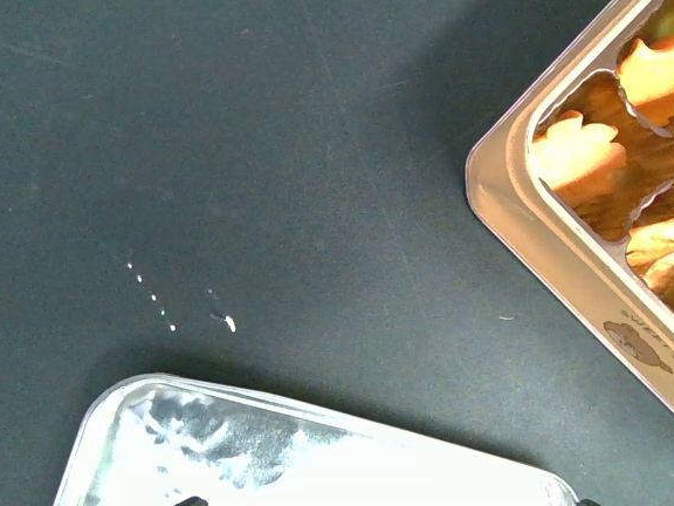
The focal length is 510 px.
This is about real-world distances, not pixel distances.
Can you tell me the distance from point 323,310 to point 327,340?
11 millimetres

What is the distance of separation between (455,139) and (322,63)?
5.8cm

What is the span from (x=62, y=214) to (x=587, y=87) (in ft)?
0.597

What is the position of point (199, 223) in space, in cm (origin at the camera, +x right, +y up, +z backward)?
(-4.9, 1.1, -19.0)

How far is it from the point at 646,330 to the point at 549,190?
0.061 m

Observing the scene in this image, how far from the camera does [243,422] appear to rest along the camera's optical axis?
187 millimetres

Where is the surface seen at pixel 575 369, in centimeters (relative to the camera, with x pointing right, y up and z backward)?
(9.6, -4.7, -19.7)

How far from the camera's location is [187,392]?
0.185 meters

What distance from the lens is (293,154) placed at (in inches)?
7.55

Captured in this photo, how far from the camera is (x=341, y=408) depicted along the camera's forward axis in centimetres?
19.3

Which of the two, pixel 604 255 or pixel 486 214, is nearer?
pixel 604 255

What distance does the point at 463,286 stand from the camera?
0.195 m

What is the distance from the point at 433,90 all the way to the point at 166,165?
103 mm

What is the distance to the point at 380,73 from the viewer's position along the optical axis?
19.4cm

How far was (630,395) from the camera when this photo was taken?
19.8cm

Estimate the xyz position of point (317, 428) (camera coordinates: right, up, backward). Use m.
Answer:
(-0.007, -0.064, -0.189)

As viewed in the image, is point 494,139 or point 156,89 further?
point 156,89

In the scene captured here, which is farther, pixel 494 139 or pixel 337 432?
pixel 337 432

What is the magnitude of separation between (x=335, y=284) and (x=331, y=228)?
2.1 centimetres

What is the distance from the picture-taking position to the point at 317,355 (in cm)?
19.2

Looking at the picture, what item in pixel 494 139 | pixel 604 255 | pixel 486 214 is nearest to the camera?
pixel 604 255

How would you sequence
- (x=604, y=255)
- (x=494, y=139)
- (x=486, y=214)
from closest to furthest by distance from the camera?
(x=604, y=255)
(x=494, y=139)
(x=486, y=214)

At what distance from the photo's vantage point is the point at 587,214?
0.172m
